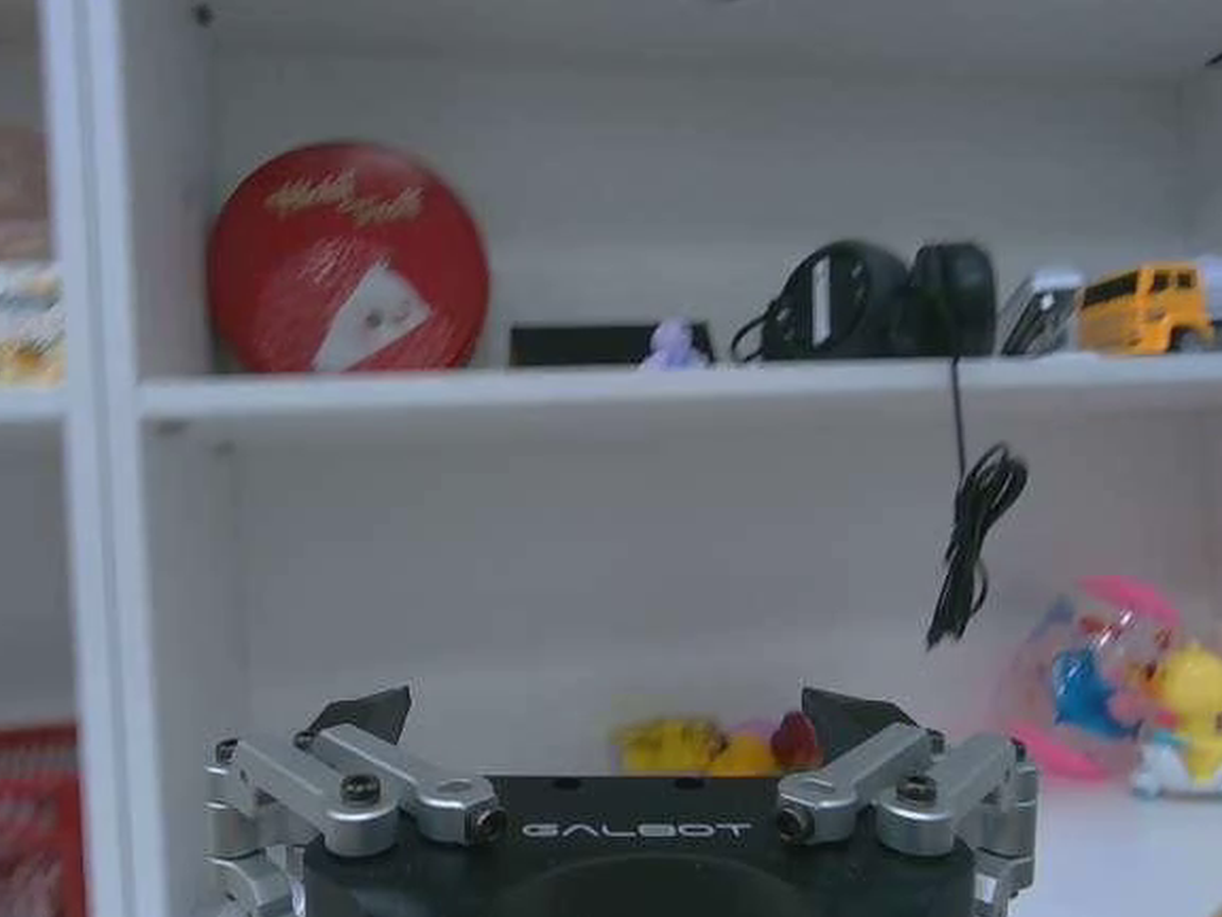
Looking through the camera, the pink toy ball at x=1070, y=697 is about 70 centimeters away.
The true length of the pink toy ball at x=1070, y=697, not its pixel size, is 19 centimeters.
